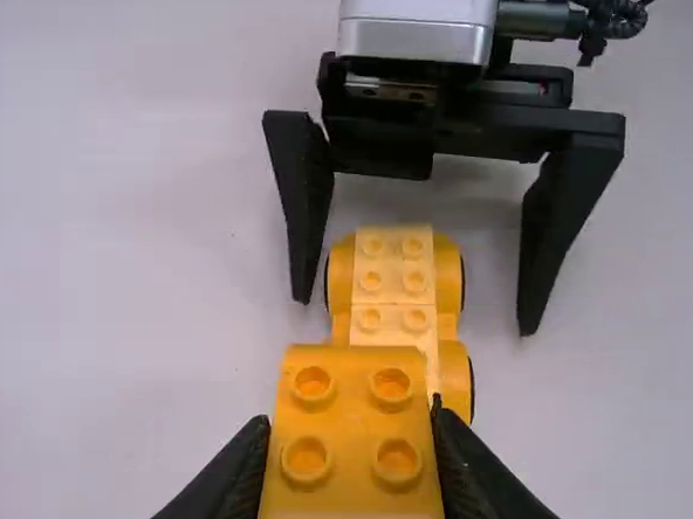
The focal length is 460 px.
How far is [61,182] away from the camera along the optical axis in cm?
27.9

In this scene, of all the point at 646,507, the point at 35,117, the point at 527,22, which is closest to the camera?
the point at 527,22

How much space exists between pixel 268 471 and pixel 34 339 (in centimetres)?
19.8

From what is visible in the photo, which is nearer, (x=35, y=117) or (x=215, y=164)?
(x=215, y=164)

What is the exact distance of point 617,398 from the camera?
18.0cm

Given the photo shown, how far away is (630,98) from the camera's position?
275 millimetres

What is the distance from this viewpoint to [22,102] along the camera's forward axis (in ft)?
1.083

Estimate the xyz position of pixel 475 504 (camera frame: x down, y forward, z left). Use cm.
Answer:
(3.5, 6.4, -1.8)

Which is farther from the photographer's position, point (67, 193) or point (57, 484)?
point (67, 193)

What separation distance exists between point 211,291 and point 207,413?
2.37 inches

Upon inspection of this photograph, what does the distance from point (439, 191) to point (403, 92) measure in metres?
0.081

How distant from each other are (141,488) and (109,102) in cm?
25.9

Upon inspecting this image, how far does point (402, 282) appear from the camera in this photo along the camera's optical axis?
0.564 feet

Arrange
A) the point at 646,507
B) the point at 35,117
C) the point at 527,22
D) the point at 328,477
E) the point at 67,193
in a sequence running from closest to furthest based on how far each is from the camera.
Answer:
1. the point at 328,477
2. the point at 527,22
3. the point at 646,507
4. the point at 67,193
5. the point at 35,117

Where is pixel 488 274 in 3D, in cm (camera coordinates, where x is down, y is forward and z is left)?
(0.7, 21.7, -6.8)

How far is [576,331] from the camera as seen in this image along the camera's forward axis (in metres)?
0.197

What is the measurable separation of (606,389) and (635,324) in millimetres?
35

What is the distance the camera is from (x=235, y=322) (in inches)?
8.47

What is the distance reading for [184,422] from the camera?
19.1 cm

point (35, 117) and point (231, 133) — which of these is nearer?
point (231, 133)

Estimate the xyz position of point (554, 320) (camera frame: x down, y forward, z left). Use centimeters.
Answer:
(2.7, 20.1, -9.2)

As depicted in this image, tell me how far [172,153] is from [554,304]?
233 mm

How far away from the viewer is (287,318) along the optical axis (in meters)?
0.213
